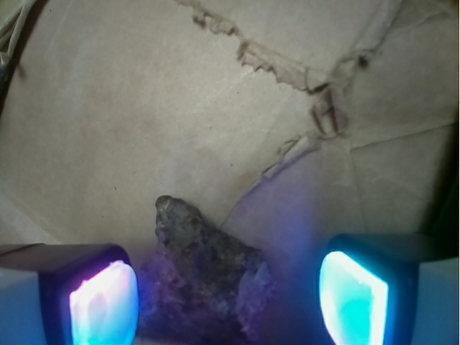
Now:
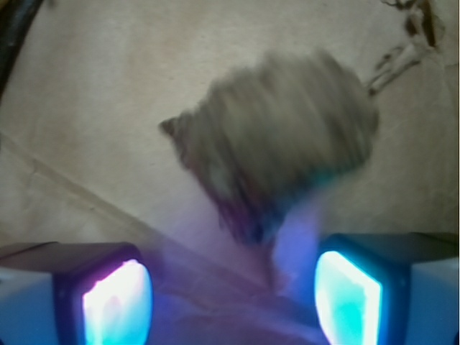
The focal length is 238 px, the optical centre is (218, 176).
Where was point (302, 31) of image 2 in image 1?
[216, 118]
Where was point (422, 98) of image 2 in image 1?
[322, 178]
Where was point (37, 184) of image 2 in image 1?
[23, 221]
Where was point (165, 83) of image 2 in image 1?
[110, 155]
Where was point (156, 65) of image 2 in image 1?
[103, 139]
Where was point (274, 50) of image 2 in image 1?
[193, 133]
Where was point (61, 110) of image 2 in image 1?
[36, 168]
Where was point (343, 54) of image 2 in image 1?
[250, 139]
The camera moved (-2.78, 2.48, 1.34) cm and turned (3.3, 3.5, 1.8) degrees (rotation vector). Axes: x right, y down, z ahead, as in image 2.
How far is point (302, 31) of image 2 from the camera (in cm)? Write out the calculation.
In image 1: (216, 118)
Lens distortion: too large to triangulate
Estimated depth: about 6.1 cm
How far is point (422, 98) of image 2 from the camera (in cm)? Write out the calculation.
In image 1: (322, 178)
Lens distortion: too large to triangulate
Estimated depth: about 5.8 cm
